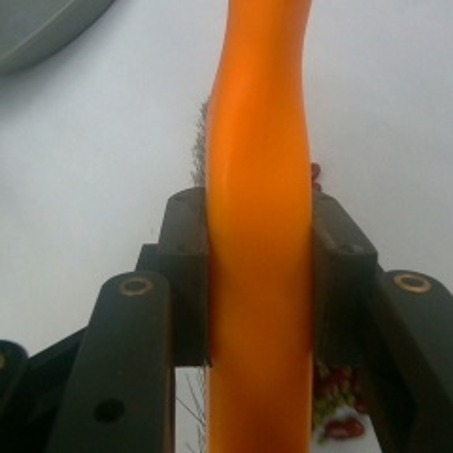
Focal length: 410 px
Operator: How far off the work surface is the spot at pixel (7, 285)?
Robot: approximately 0 millimetres
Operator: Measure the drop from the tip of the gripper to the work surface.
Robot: approximately 77 millimetres
